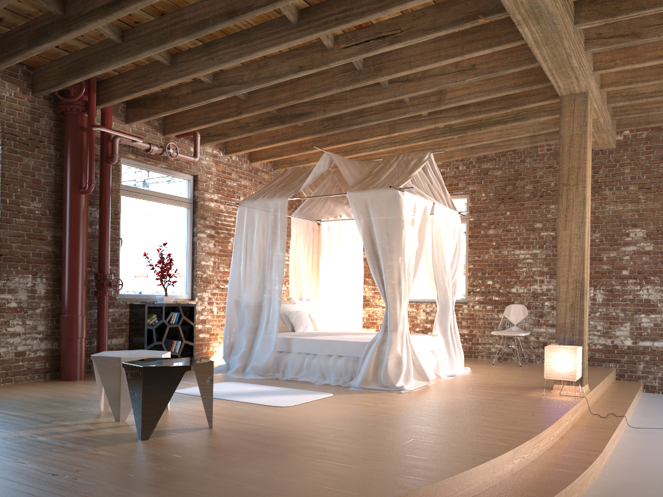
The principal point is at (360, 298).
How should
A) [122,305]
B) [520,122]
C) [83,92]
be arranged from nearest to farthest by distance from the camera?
[83,92] → [122,305] → [520,122]

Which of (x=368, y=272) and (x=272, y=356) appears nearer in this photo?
(x=272, y=356)

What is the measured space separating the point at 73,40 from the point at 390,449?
496 centimetres

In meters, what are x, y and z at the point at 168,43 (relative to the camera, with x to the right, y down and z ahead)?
(-1.72, -2.28, 5.10)

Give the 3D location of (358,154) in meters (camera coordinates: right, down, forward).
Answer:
(-0.03, -2.23, 8.89)

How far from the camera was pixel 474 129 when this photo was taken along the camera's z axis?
7941 millimetres

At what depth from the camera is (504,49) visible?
19.5ft

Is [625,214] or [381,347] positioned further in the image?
[625,214]

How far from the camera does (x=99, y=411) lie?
4.65 meters

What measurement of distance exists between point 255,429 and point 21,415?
1922 mm

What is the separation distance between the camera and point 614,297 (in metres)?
8.16

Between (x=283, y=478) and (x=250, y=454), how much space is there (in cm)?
52

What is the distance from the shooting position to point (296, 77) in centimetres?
657

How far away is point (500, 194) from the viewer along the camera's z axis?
29.5ft

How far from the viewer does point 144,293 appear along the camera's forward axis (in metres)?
7.53

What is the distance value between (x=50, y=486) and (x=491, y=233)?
7459 millimetres

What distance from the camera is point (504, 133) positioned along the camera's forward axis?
327 inches

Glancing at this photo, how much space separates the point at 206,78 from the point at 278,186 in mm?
1518

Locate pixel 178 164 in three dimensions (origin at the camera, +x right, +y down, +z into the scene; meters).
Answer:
(-2.52, -1.85, 7.89)

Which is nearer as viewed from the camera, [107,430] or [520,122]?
[107,430]

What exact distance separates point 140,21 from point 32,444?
3.81 meters

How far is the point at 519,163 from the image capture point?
348 inches

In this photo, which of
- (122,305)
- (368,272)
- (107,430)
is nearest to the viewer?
(107,430)
